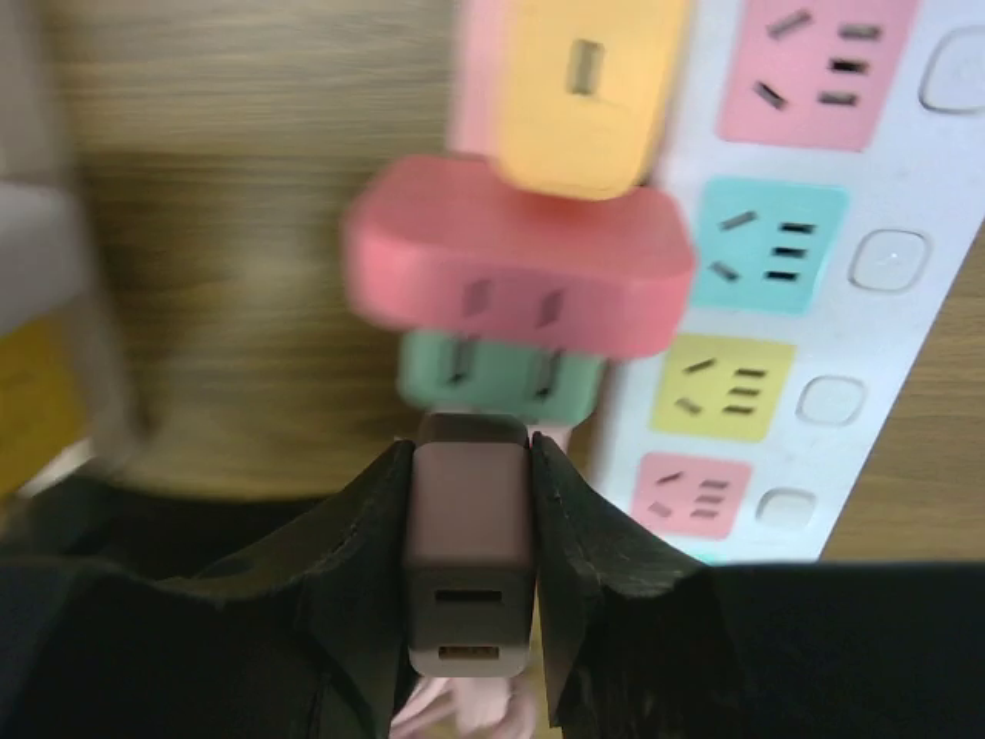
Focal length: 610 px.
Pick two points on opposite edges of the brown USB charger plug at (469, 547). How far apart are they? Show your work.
Real size ≈ 5.2 cm
Endpoints: (469, 417), (469, 678)
Size in pixels = 678 - 417 = 261 px
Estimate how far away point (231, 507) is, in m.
0.15
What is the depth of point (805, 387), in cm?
16.3
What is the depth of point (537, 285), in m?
0.10
